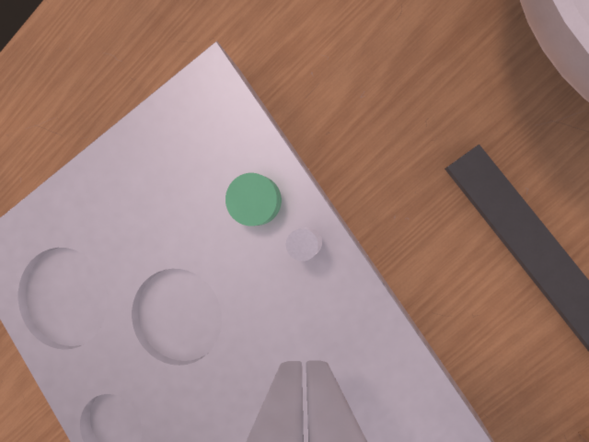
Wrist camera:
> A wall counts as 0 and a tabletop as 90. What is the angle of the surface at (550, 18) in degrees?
3
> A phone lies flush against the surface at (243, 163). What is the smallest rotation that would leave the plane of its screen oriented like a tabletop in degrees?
0
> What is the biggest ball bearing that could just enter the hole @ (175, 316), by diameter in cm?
4
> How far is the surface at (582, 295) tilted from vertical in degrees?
90
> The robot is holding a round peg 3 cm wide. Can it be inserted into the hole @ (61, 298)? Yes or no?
yes
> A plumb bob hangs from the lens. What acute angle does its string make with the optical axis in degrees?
10
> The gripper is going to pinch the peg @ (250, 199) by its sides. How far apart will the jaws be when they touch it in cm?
2
